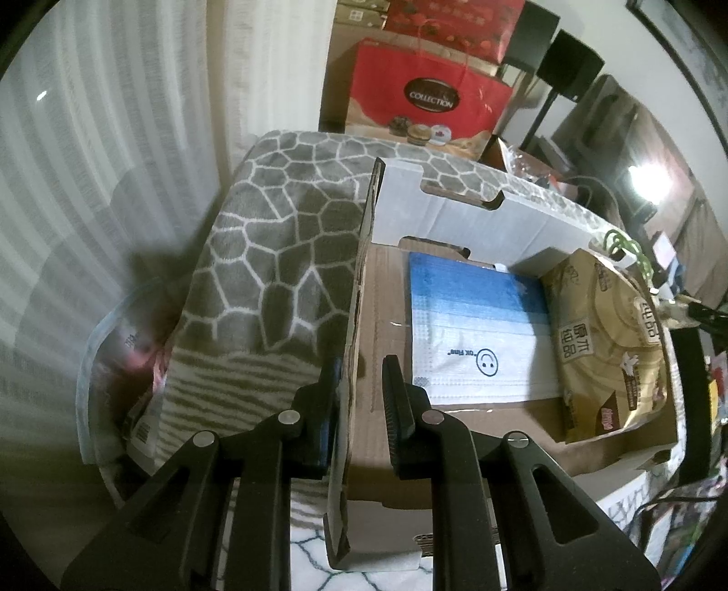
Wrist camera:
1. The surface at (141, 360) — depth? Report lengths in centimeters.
36.0 centimetres, roughly.
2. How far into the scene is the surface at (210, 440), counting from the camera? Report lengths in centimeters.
About 6.2 centimetres.
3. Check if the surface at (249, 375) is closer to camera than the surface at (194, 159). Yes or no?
Yes.
